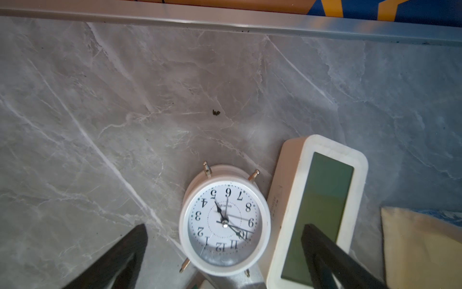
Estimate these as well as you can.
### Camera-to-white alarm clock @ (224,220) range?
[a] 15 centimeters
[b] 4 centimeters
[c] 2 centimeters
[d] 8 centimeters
[a]

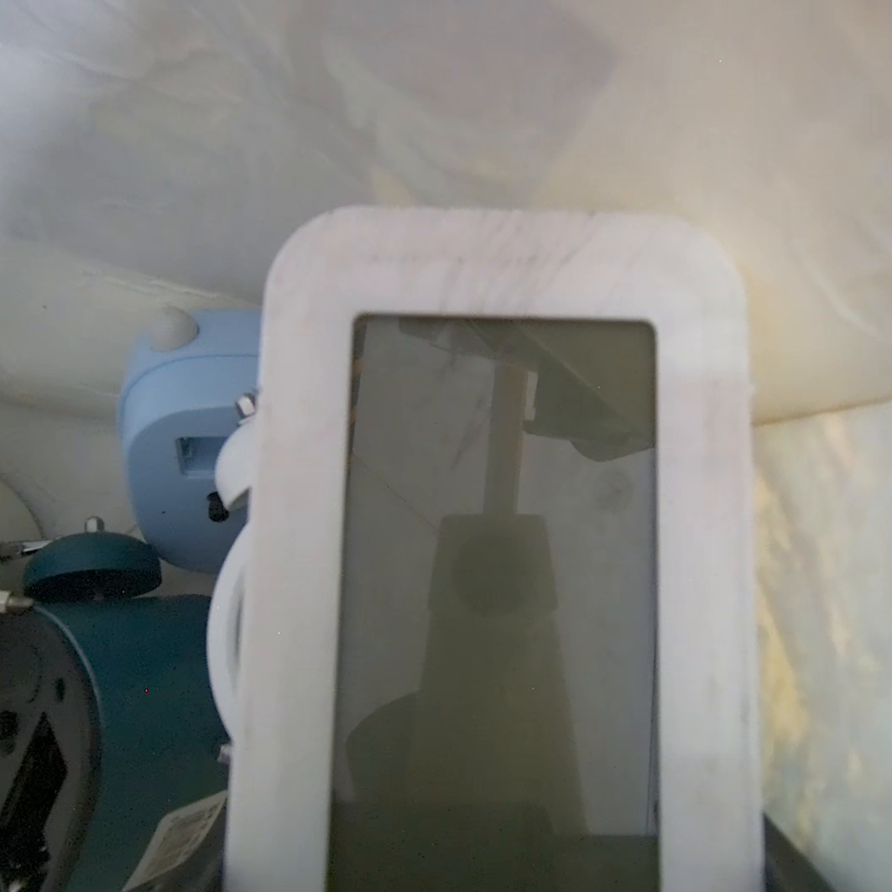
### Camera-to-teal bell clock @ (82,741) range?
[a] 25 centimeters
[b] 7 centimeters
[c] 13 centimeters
[c]

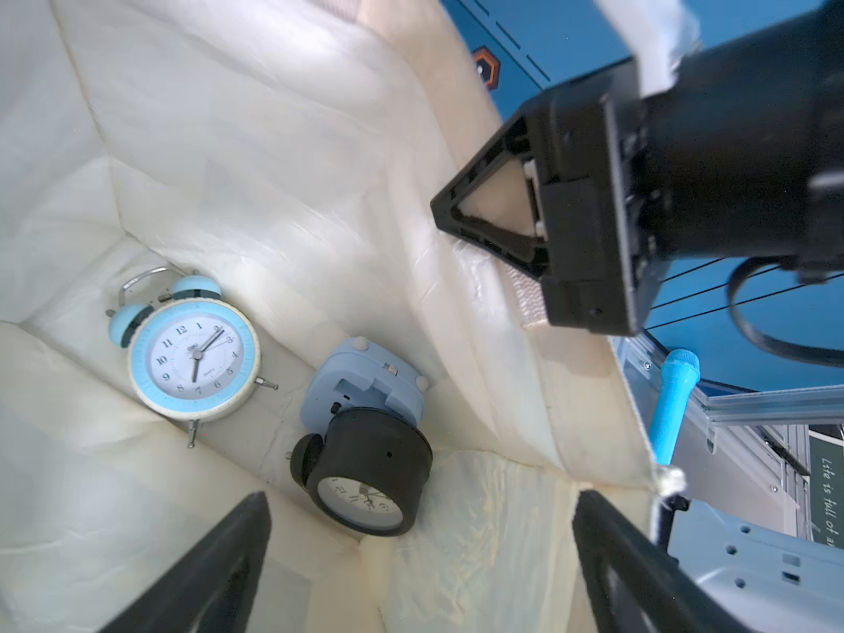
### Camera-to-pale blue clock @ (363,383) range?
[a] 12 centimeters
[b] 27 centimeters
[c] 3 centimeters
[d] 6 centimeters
[b]

